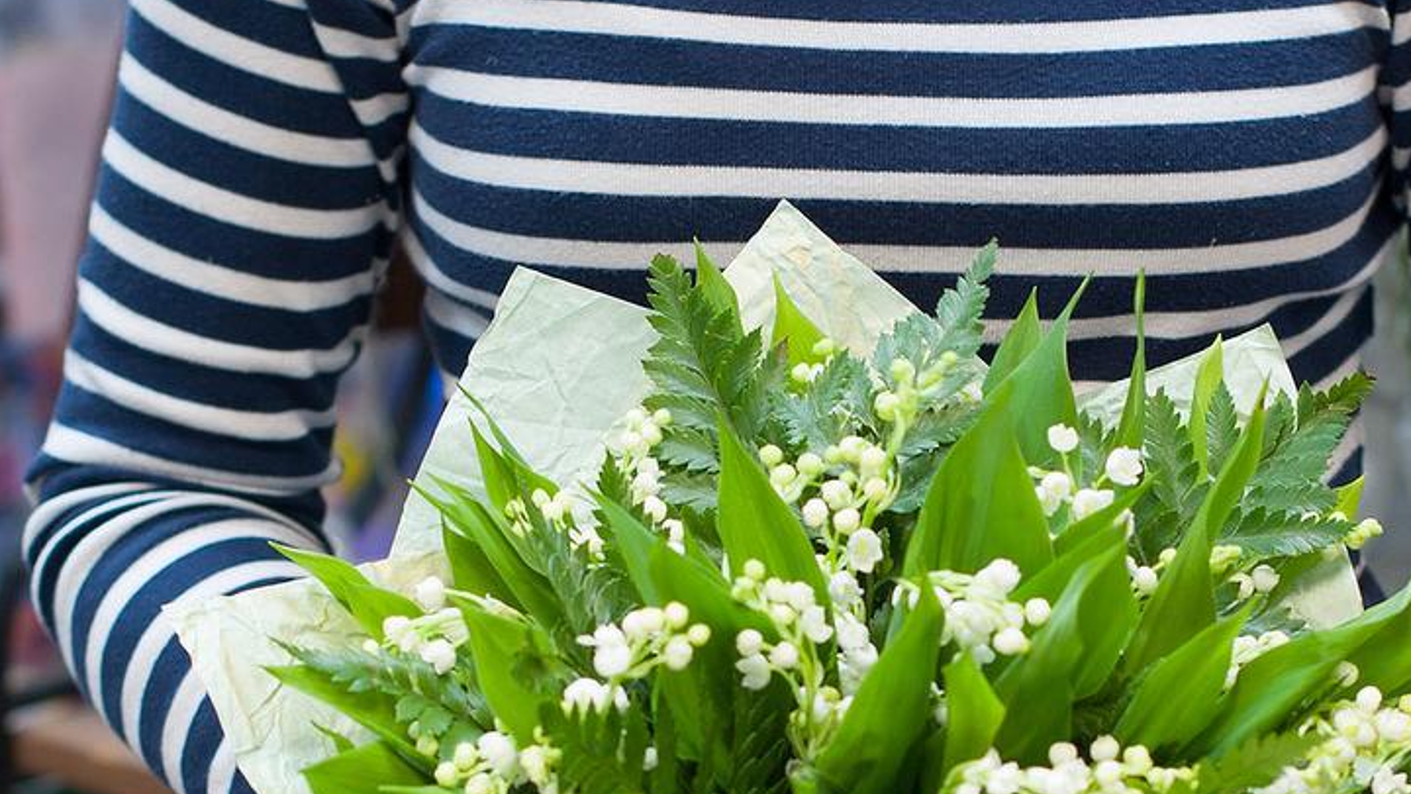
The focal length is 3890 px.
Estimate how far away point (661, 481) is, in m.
1.12
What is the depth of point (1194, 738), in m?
1.08
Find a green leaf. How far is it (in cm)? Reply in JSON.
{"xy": [702, 377], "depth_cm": 113.0}
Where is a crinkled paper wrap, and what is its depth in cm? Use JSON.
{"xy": [557, 430], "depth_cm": 117.7}
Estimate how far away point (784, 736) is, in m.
1.09
